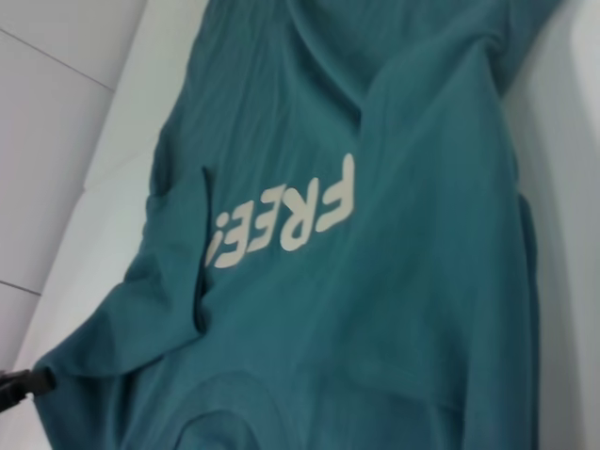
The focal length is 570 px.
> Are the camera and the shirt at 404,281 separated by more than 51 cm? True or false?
False
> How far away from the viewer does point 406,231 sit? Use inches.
It's roughly 10.7 in from the lens.
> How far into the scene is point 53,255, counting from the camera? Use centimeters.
Approximately 95.0 cm.
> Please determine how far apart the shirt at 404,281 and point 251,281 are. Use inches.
That's roughly 6.1 in.
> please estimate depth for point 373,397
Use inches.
10.2 in or so.
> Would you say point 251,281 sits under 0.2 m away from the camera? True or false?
False
